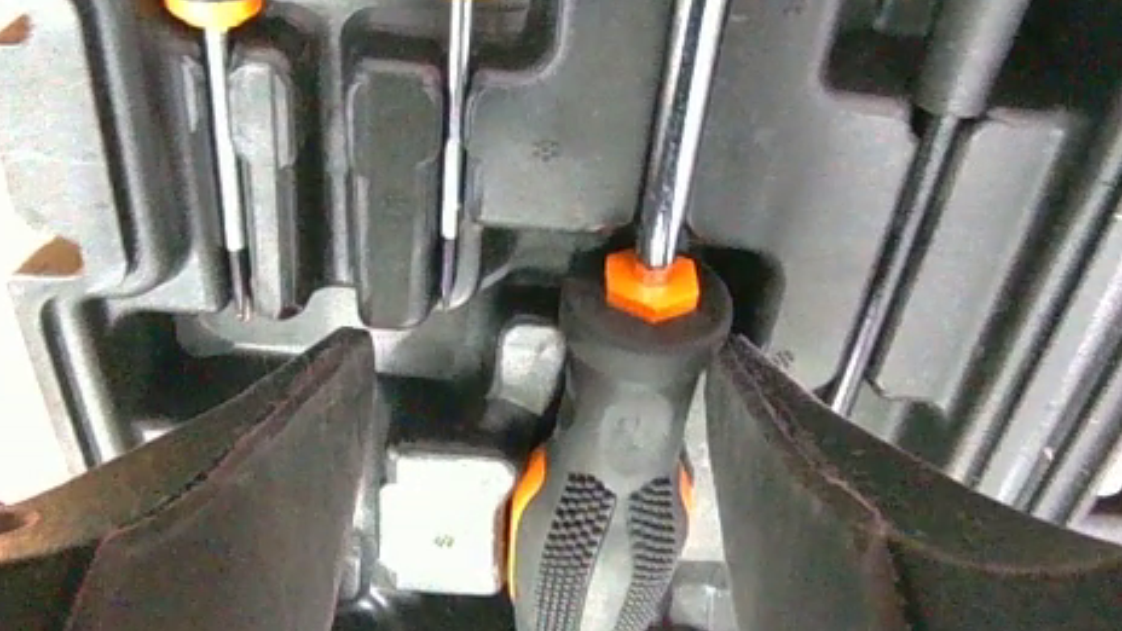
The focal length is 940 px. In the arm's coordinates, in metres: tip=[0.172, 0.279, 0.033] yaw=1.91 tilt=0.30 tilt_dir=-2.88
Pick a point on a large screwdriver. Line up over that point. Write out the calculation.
Large screwdriver: pixel (603, 494)
Spot straight below the gripper: (537, 348)
Error right in the image ~ 0.009 m
Error up in the image ~ -0.018 m
Image right, in the arm's axes = (cos(yaw), sin(yaw)) = (cos(1.91), sin(1.91)) = (-0.333, 0.943)
Image up, in the arm's axes = (-sin(yaw), cos(yaw)) = (-0.943, -0.333)
Move = error right * image right + error up * image up = 0.009 * (-0.333, 0.943) + (-0.018) * (-0.943, -0.333) = (0.014, 0.014) m
New position = tip + move = (0.172, 0.279) + (0.014, 0.014) = (0.186, 0.293) m
Distance to move = sqrt(0.014**2 + 0.014**2) = 0.01980 m
Lined up before moving (within 0.02 m)? 0.01980 < 0.02, so yes
